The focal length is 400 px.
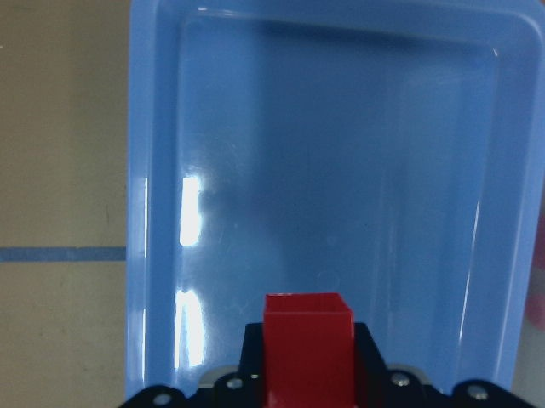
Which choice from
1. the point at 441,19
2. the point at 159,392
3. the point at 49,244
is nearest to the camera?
the point at 159,392

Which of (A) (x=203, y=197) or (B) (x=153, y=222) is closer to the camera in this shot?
(B) (x=153, y=222)

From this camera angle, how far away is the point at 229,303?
0.965 ft

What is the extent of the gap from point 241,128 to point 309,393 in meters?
0.183

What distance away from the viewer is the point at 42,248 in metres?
0.277

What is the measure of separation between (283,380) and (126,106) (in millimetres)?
207

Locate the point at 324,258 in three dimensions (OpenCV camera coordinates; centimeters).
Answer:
(3.3, 4.1, 29.3)

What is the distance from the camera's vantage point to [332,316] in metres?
0.137

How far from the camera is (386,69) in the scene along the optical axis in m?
0.272

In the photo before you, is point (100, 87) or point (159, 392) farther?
point (100, 87)

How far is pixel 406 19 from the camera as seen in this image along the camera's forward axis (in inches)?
9.89

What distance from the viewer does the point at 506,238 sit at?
10.47 inches

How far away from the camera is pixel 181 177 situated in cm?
27.2

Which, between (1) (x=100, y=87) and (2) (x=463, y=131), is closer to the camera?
(1) (x=100, y=87)

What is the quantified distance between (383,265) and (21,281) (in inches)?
10.22

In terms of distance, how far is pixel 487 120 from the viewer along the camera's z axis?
280 millimetres

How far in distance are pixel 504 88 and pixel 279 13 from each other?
0.159 meters

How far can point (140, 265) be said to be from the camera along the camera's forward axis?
252 millimetres

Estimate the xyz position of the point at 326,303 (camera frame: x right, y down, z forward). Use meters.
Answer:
(0.017, 0.037, 0.146)

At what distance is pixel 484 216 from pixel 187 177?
0.692 feet

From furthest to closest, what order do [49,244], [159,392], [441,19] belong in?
1. [49,244]
2. [441,19]
3. [159,392]

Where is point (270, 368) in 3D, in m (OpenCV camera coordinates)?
(-0.003, 0.056, 0.134)

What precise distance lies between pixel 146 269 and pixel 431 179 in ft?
0.681
